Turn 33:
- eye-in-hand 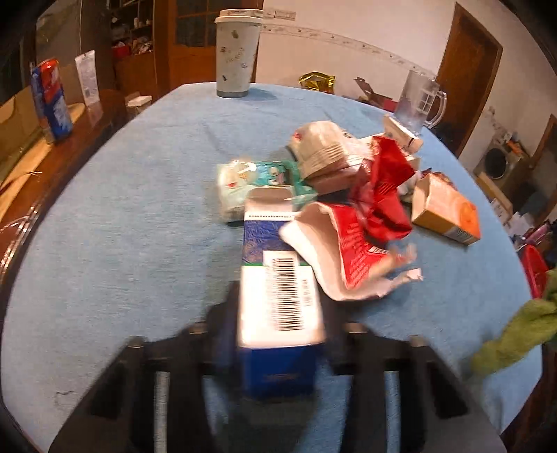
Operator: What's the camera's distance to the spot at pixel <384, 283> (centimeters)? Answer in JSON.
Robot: {"estimate_cm": 11.3}
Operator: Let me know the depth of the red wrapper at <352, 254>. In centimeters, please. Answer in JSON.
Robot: {"estimate_cm": 10.6}
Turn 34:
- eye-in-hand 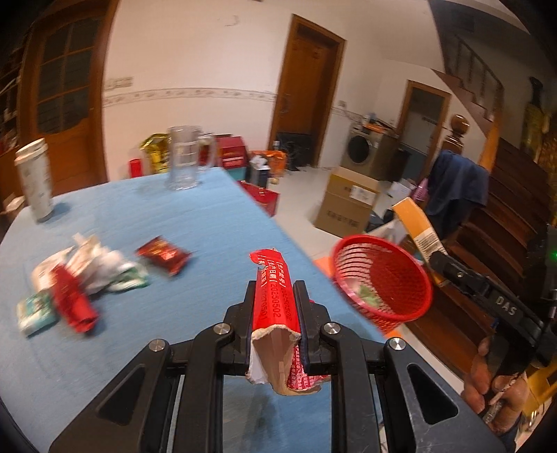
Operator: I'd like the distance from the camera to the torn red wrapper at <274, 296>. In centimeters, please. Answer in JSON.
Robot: {"estimate_cm": 9.3}
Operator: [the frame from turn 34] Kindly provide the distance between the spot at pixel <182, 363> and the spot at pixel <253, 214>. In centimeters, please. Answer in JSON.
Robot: {"estimate_cm": 39.5}
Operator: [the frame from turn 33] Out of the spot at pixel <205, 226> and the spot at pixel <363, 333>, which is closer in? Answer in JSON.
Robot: {"estimate": "spot at pixel <363, 333>"}
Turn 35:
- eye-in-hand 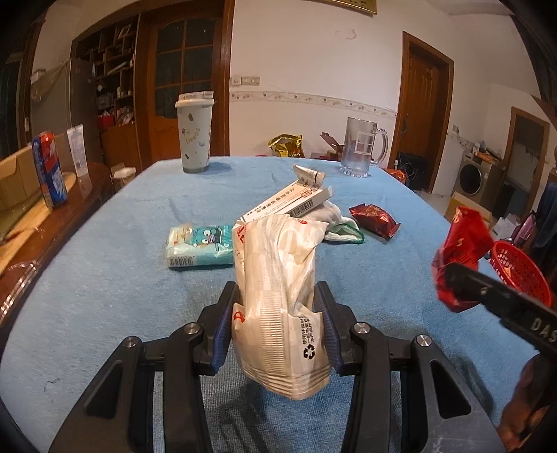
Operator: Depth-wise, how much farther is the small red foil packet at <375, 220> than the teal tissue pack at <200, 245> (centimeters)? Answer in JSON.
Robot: {"estimate_cm": 7.2}
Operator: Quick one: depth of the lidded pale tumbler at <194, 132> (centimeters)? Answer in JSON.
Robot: {"estimate_cm": 40.5}
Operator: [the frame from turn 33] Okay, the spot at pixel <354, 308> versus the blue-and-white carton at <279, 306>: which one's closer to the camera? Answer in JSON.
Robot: {"estimate": "blue-and-white carton at <279, 306>"}
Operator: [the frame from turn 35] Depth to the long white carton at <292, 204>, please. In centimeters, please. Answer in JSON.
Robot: {"estimate_cm": 25.1}
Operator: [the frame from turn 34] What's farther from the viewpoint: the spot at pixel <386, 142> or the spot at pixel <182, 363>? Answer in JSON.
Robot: {"estimate": "spot at pixel <386, 142>"}
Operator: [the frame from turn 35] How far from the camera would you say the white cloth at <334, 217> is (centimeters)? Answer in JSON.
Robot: {"estimate_cm": 26.0}
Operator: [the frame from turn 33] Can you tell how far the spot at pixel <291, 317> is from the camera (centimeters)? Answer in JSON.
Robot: {"estimate_cm": 8.6}
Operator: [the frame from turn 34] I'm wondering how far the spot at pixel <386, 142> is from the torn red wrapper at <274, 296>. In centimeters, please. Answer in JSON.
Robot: {"estimate_cm": 365.3}
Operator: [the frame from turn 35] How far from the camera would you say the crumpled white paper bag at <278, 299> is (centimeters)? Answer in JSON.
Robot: {"estimate_cm": 8.4}
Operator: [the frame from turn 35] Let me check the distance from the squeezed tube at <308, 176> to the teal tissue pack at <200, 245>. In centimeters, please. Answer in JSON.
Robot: {"estimate_cm": 15.0}
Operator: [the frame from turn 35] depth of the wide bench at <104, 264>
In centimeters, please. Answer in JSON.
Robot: {"estimate_cm": 19.5}
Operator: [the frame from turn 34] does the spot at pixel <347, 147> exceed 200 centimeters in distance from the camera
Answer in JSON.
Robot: {"estimate": true}
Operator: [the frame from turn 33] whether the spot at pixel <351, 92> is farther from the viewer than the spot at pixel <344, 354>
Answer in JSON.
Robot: {"estimate": true}
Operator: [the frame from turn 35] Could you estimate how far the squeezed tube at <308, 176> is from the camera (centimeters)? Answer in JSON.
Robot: {"estimate_cm": 25.4}
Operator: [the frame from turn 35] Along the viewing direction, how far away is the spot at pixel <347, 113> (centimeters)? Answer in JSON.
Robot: {"estimate_cm": 191.3}
